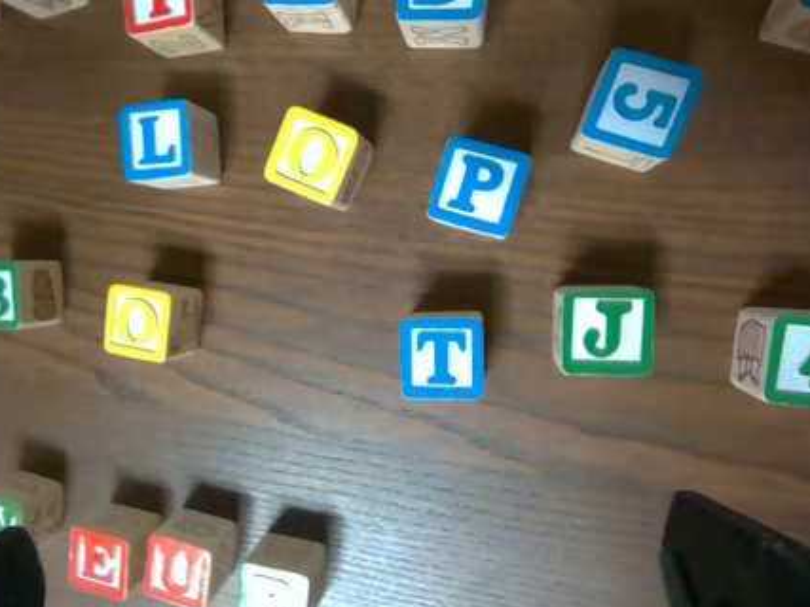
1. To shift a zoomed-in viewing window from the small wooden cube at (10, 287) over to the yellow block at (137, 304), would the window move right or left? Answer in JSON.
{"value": "right"}
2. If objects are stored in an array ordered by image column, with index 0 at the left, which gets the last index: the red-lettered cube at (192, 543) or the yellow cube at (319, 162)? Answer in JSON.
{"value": "the yellow cube"}
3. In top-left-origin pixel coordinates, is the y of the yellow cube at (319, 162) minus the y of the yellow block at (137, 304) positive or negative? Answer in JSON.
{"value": "negative"}
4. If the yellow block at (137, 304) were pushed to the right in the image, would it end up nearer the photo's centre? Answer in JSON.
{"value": "yes"}
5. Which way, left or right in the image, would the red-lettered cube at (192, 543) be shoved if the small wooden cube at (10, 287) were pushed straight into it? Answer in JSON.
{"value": "right"}
